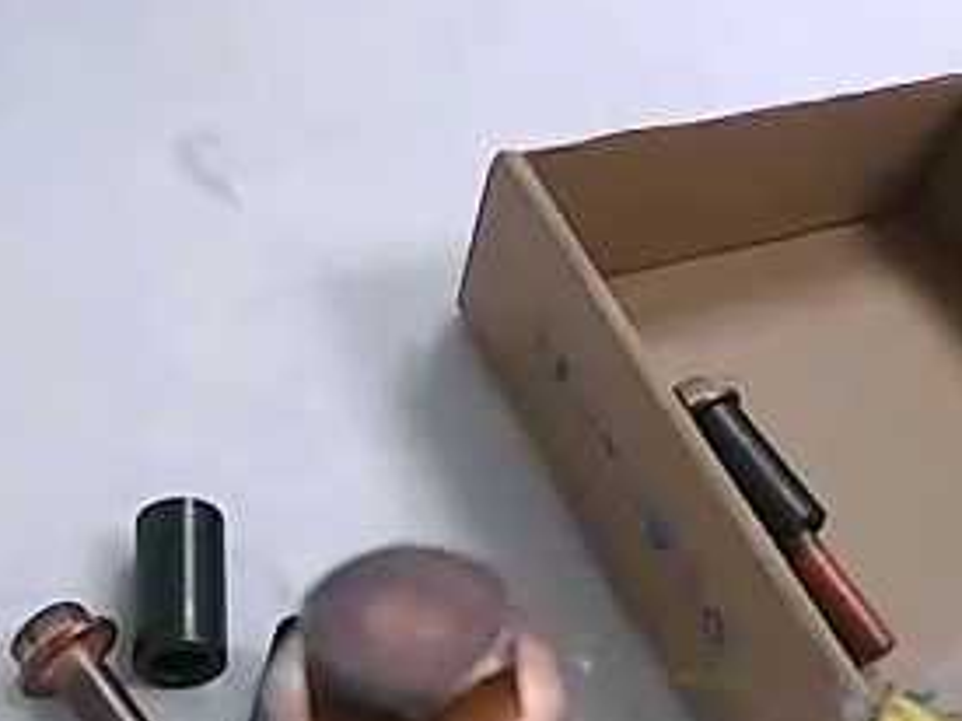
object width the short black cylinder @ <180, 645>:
1.9cm
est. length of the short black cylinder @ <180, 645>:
4.3cm
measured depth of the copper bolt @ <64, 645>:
33.6cm
